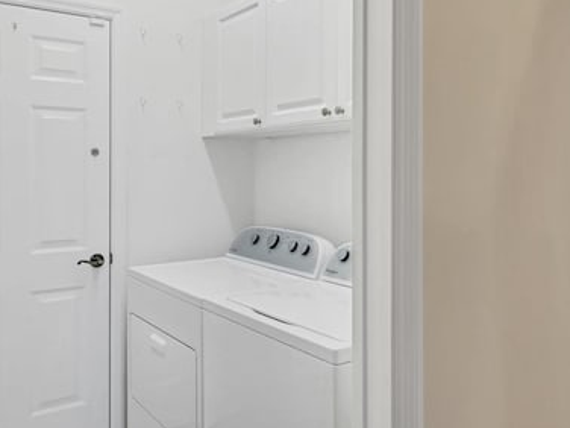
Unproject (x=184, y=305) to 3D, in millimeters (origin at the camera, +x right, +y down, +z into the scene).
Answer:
(-386, 348, 2140)

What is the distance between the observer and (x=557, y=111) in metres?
1.40

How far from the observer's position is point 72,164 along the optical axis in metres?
2.57

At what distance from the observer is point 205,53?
293 cm

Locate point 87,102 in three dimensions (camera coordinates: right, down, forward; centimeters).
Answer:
(-94, -53, 259)

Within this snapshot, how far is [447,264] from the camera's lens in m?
1.17

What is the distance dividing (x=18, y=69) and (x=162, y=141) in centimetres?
75

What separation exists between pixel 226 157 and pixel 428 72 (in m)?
2.07

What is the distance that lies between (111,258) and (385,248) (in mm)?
1938

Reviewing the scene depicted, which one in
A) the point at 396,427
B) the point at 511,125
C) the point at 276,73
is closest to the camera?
the point at 396,427

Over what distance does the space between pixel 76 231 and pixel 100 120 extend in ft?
1.77

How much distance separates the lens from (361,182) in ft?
3.69

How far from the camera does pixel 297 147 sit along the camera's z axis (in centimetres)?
288

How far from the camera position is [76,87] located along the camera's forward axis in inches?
101

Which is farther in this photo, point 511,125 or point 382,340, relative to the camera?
point 511,125

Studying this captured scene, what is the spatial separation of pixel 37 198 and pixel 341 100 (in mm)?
1440

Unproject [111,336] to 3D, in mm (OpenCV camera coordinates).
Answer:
(-844, 590, 2719)

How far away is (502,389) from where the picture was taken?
1316mm

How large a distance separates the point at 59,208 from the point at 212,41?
1.14m

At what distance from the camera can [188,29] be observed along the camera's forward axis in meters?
2.89

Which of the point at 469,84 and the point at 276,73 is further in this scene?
the point at 276,73

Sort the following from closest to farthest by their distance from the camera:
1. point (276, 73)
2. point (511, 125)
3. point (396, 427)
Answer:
1. point (396, 427)
2. point (511, 125)
3. point (276, 73)
